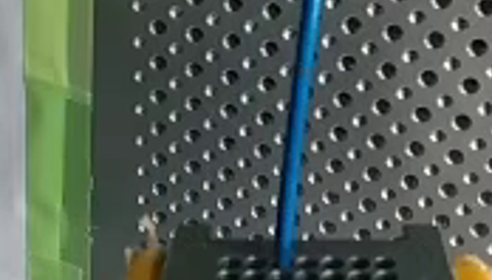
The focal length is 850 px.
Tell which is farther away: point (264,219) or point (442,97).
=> Point (264,219).
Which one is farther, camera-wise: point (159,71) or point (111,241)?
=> Point (111,241).
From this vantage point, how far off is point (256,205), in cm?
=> 47.8 cm.
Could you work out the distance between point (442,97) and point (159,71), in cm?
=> 14.8 cm.
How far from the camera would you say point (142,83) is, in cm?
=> 46.1 cm.
